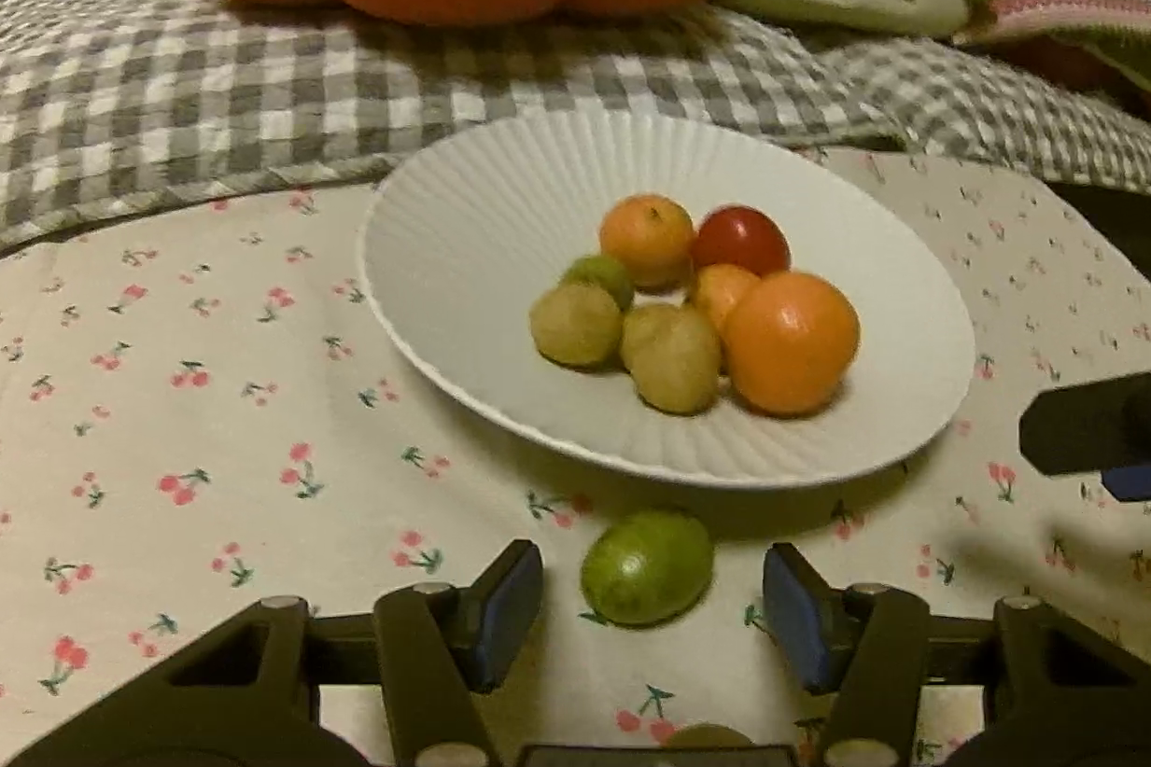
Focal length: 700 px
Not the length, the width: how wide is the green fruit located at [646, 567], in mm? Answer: 33 mm, roughly.
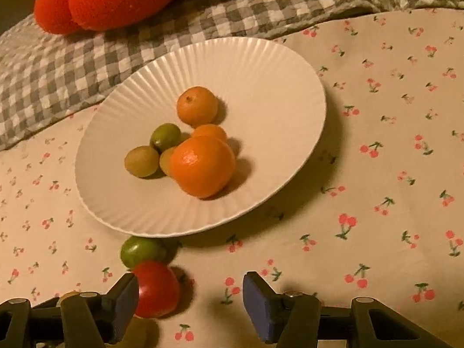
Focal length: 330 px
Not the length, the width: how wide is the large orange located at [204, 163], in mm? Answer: 41 mm, roughly.
